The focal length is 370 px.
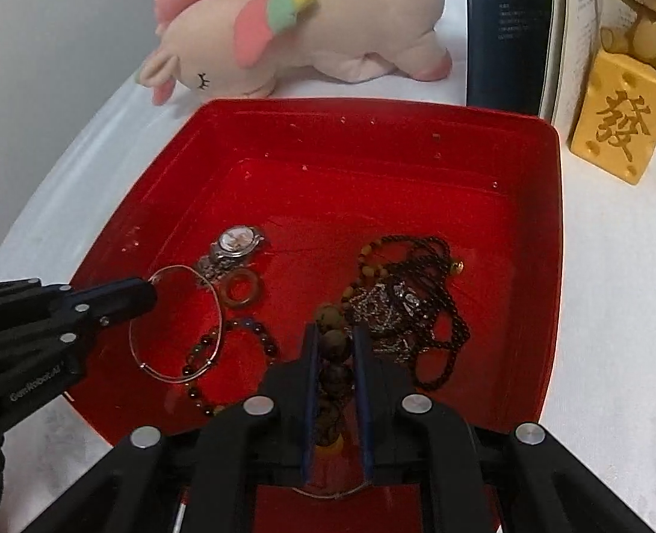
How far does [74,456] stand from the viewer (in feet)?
0.650

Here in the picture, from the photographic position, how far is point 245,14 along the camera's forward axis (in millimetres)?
245

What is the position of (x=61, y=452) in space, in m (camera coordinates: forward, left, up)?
(0.201, 0.203, -0.147)

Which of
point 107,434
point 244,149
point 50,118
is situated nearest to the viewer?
point 107,434

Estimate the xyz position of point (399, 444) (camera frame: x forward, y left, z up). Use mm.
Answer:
(71, -15, -38)

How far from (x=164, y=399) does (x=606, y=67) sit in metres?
0.358

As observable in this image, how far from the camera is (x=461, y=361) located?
0.590 feet

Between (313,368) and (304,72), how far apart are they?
14.08 inches

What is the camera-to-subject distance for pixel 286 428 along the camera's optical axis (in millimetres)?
76

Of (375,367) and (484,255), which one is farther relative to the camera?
(484,255)

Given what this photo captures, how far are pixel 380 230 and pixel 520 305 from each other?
0.333 feet

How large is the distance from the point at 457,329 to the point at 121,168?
38.4cm

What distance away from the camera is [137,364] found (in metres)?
0.225

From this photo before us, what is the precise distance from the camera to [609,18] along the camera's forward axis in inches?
5.74

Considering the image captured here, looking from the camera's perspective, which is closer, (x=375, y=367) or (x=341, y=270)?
(x=375, y=367)

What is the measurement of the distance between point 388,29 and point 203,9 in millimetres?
166

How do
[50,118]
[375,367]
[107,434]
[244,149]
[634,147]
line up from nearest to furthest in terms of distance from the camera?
[375,367] < [107,434] < [634,147] < [244,149] < [50,118]

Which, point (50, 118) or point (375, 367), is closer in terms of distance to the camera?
point (375, 367)

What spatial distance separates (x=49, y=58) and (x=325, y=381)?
4.149ft

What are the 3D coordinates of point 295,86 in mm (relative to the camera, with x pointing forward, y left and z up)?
(353, 35, 188)

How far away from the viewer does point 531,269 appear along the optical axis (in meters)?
0.172

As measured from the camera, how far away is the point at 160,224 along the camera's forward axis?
0.250m

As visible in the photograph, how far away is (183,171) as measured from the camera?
0.842 ft
